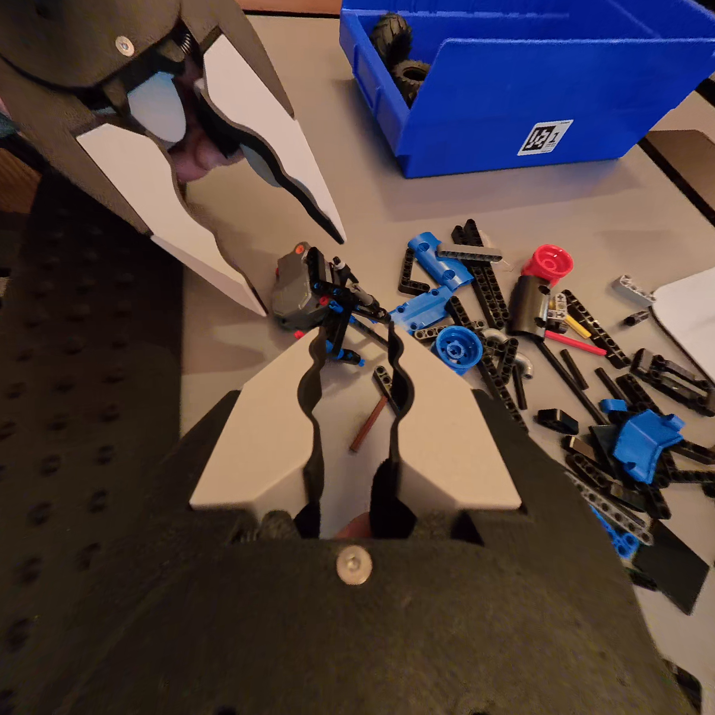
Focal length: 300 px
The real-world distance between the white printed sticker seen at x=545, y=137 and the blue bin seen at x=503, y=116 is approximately 64 millimeters.
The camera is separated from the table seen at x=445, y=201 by 283 millimeters.
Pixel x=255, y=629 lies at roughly 42 millimeters from the camera.
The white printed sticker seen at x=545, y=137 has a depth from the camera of 284 millimeters.
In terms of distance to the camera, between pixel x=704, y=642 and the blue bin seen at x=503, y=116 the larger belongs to the blue bin seen at x=503, y=116.
